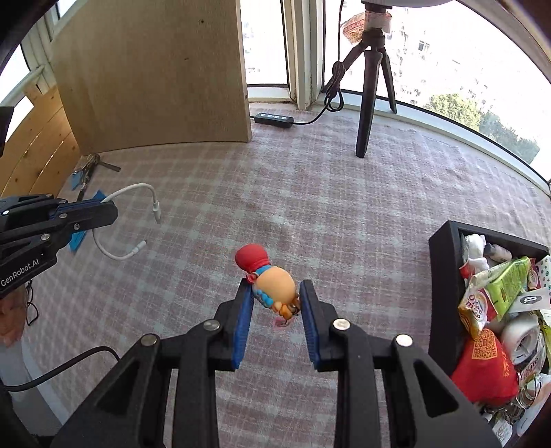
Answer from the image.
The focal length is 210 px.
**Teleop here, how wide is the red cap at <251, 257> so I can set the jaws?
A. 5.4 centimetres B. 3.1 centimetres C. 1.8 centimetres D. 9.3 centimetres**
C. 1.8 centimetres

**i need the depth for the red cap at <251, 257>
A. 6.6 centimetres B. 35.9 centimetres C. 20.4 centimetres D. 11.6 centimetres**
D. 11.6 centimetres

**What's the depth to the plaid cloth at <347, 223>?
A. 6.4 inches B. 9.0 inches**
B. 9.0 inches

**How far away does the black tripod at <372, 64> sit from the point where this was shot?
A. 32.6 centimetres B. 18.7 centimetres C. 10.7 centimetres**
B. 18.7 centimetres

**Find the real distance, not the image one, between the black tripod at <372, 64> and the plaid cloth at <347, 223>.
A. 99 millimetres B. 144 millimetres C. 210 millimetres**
C. 210 millimetres

